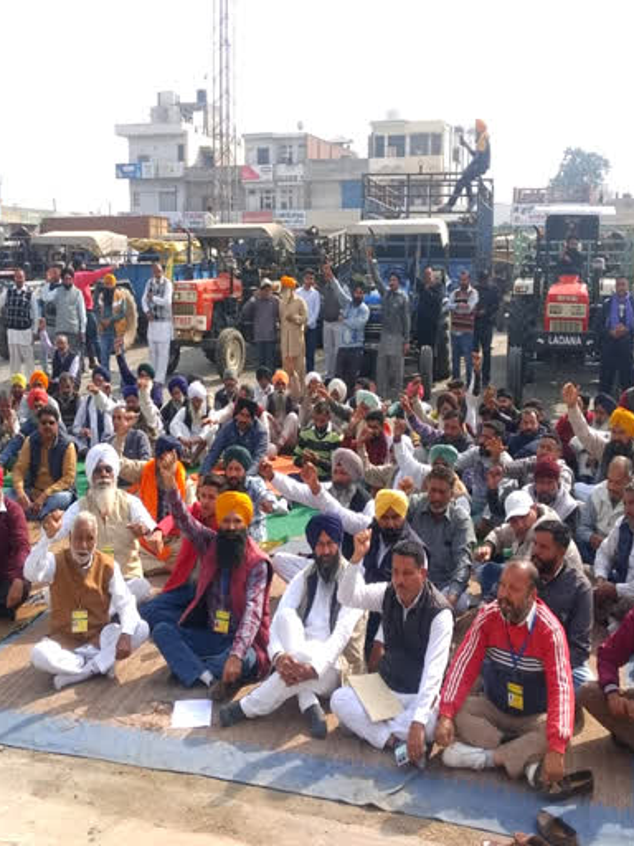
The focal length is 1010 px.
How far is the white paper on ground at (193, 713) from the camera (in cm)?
489.5
